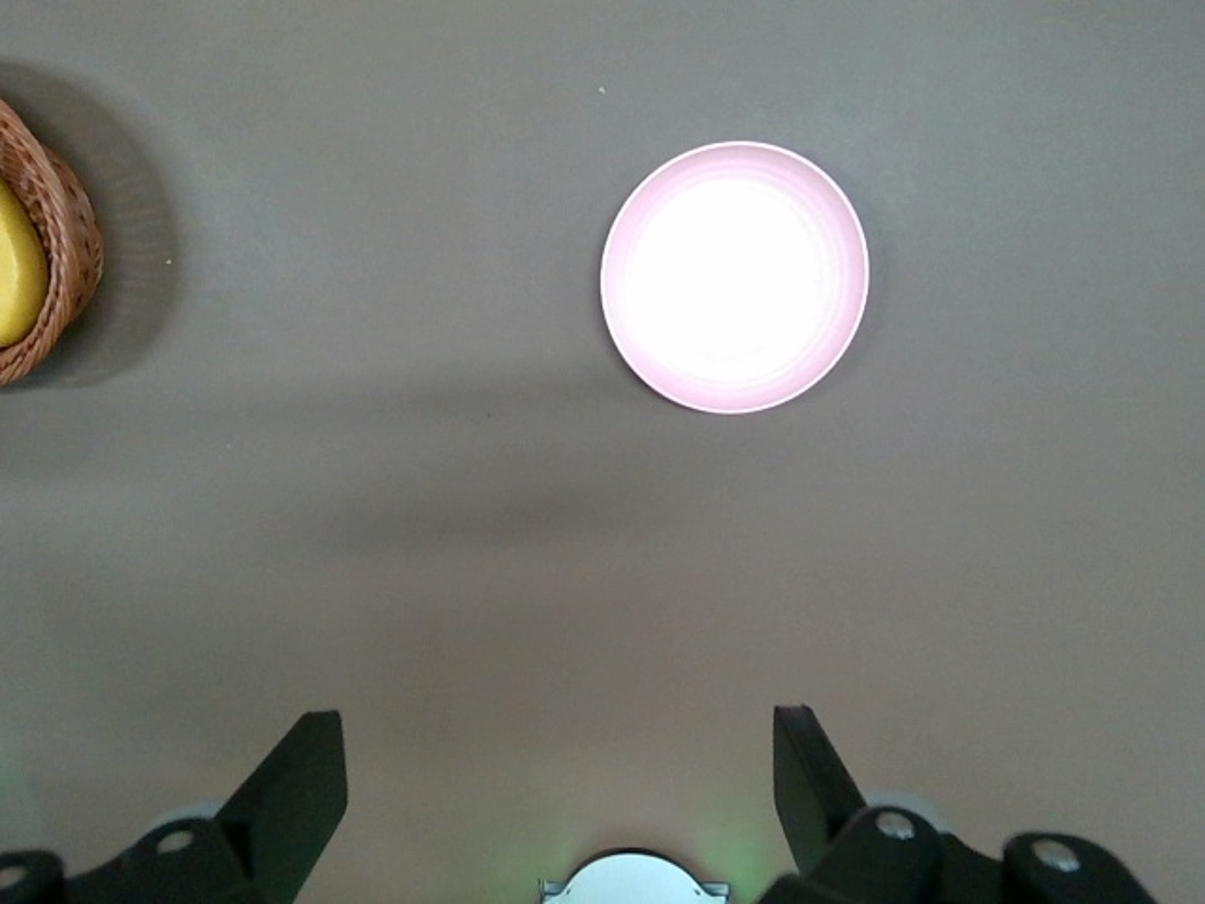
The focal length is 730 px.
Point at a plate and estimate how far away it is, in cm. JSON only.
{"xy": [735, 255], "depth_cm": 54.8}
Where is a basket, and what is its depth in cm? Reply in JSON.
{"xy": [44, 183], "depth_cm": 51.3}
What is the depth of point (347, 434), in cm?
61.5
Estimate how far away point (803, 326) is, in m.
0.555
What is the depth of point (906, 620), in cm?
61.8
